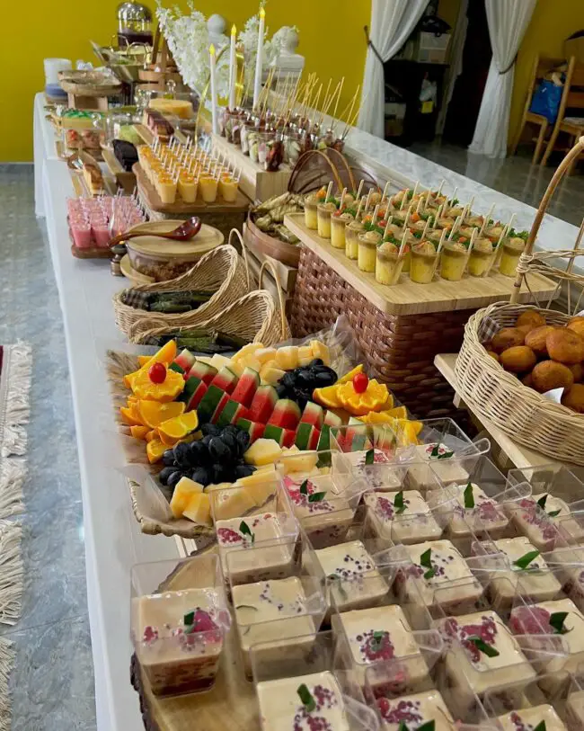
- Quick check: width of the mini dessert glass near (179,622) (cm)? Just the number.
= 5.6
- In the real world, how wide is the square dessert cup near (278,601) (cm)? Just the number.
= 6.2
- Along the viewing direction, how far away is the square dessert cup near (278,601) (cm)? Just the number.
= 56.4
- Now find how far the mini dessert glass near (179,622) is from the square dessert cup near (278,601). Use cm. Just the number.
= 5.9
